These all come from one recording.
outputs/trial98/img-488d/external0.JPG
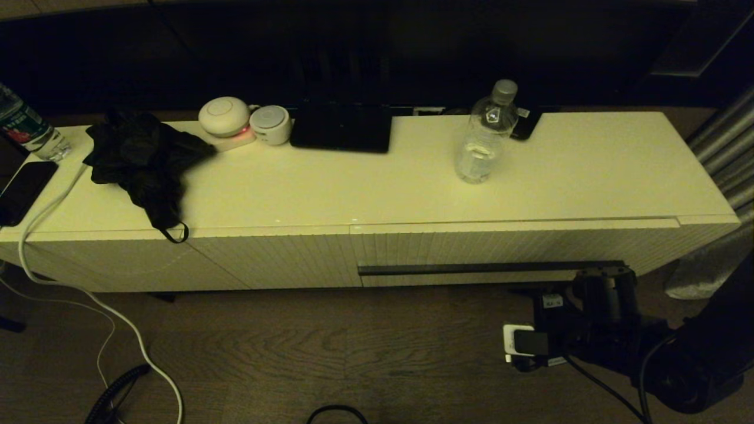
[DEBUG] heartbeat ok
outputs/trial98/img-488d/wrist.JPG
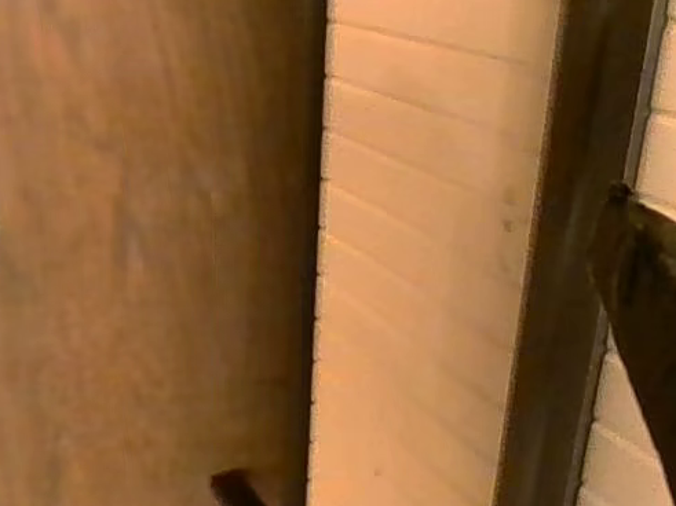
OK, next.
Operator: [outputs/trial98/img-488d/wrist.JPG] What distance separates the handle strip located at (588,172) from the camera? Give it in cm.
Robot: 23.2 centimeters
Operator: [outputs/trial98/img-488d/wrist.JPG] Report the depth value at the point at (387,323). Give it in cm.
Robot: 34.7 centimeters
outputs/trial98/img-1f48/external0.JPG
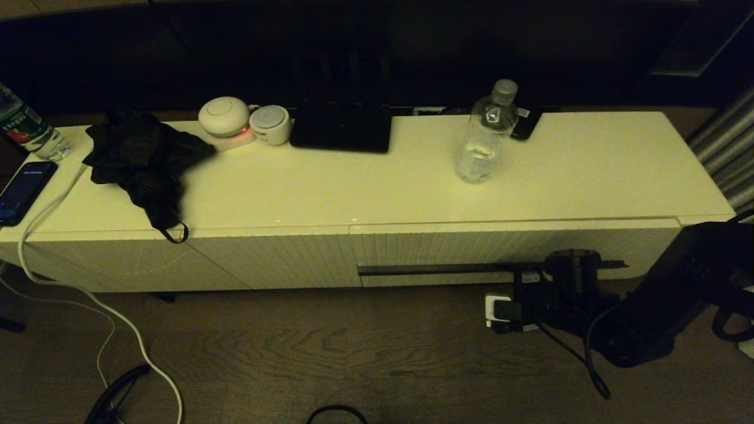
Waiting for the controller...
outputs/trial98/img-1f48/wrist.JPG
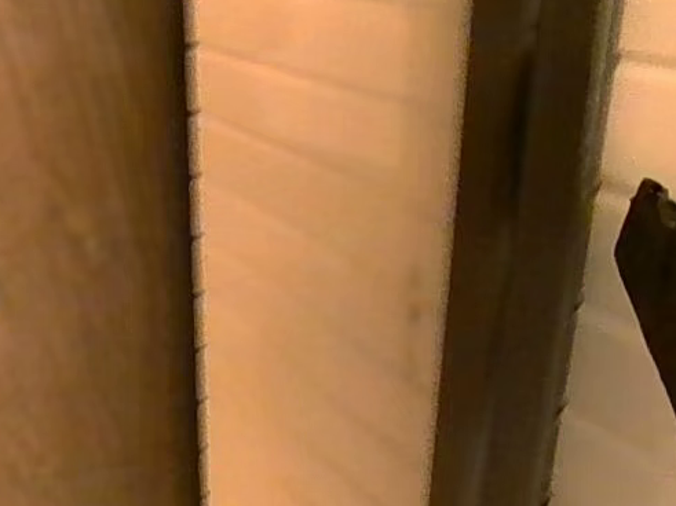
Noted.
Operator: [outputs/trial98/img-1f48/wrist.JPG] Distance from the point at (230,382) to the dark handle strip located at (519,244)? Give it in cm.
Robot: 16.1 centimeters
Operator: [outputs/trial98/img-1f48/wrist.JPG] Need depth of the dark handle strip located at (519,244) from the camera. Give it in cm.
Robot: 16.0 centimeters
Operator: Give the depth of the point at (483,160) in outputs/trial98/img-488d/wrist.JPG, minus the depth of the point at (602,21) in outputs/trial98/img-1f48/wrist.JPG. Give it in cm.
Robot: 14.0 centimeters
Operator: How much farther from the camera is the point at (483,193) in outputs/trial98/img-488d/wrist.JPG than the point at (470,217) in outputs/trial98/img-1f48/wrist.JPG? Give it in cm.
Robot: 11.7 centimeters
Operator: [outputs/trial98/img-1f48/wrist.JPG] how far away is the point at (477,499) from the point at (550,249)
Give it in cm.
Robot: 5.7 centimeters
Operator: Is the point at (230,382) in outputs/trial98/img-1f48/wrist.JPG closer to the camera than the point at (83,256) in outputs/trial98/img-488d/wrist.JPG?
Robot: yes
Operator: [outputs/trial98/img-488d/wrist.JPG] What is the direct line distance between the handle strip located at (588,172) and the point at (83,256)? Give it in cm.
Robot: 29.8 centimeters
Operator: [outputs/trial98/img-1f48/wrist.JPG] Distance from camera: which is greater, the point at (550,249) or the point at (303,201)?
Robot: the point at (303,201)
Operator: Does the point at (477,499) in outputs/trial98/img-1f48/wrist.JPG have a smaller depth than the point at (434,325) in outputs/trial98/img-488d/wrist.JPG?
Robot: yes
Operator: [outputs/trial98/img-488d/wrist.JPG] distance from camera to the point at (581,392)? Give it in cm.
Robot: 25.0 centimeters
